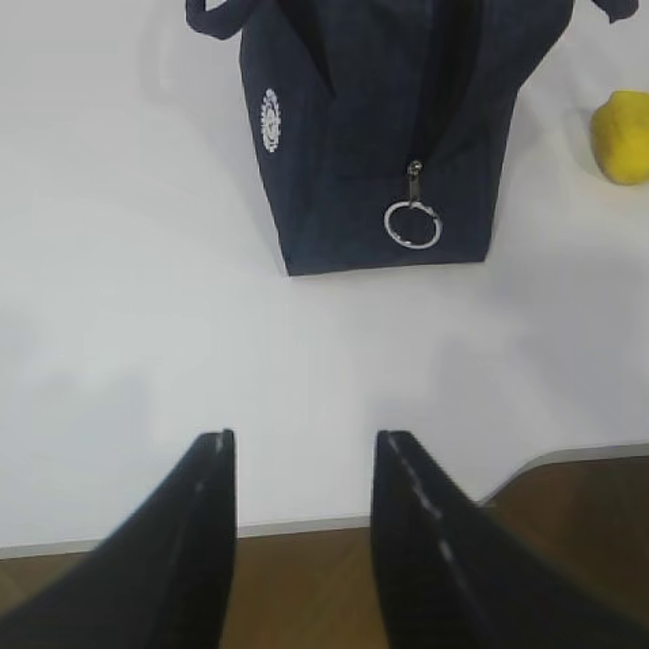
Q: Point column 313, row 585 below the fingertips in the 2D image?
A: Yes.
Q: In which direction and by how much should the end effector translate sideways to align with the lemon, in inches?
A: 8.4 inches right, roughly.
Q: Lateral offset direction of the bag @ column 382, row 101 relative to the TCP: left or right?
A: Right!
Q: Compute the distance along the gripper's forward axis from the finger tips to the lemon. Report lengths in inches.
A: Roughly 13.6 inches.
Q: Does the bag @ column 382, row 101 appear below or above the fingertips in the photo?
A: The bag @ column 382, row 101 appears above the fingertips in the photo.
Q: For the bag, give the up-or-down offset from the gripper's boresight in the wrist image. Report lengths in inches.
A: Looks like 2.1 inches up.
